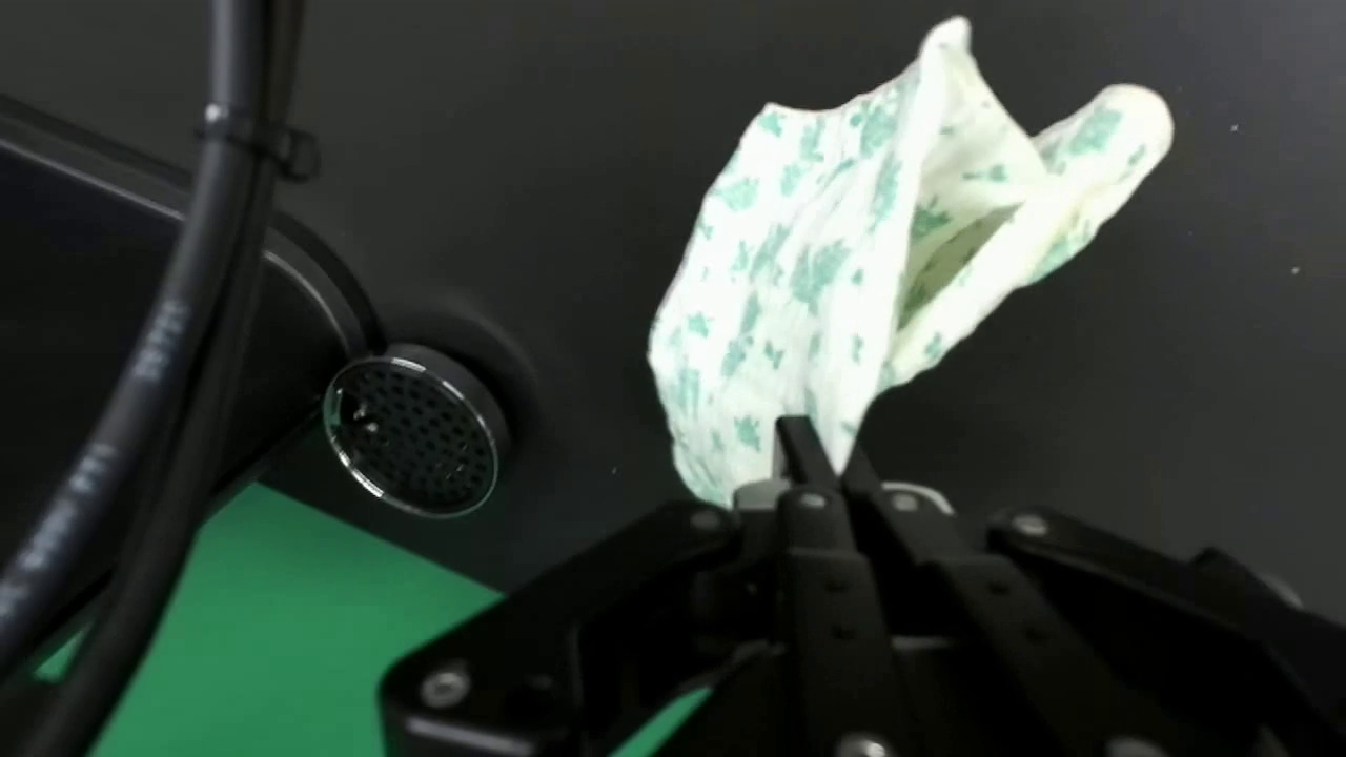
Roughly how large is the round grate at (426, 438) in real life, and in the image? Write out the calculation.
True span ≈ 8.7 cm
Edge pixels: (352, 364), (486, 498)
Span in pixels = √((486 − 352)² + (498 − 364)²) = 190 px
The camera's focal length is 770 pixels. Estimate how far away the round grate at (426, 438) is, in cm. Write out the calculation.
Depth = focal length × true span / span in pixels = 770 × 8.7 / 190 = 35.3 cm
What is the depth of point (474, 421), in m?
0.349
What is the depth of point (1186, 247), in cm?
26.4
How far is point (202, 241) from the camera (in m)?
0.100
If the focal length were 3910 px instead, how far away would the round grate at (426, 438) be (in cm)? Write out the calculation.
Depth = focal length × true span / span in pixels = 3910 × 8.7 / 190 = 179.0 cm
